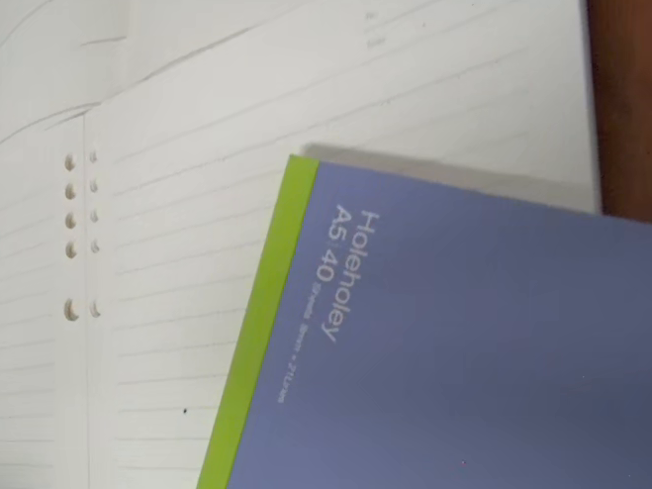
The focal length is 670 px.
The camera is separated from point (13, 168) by 258 millimetres.
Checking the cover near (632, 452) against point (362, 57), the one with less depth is the cover near (632, 452).
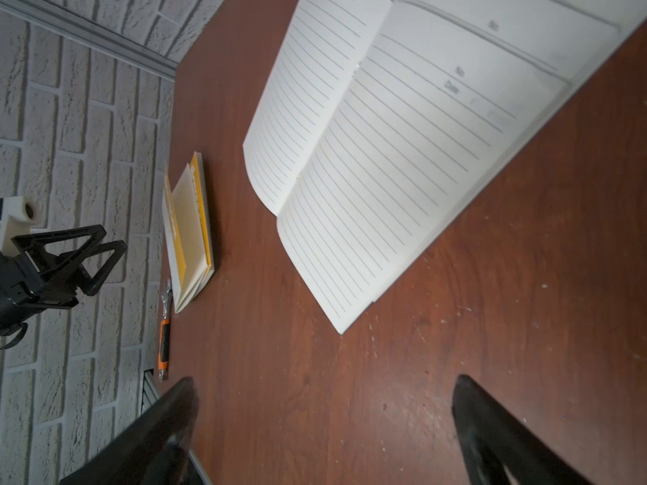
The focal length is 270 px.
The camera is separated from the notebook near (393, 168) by 190 millimetres.
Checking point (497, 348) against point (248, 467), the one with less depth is point (497, 348).
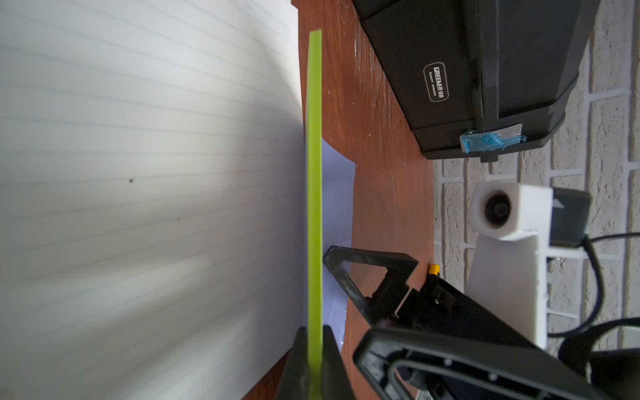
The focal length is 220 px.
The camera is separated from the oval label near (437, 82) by 264 millimetres.
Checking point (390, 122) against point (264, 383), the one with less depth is point (264, 383).
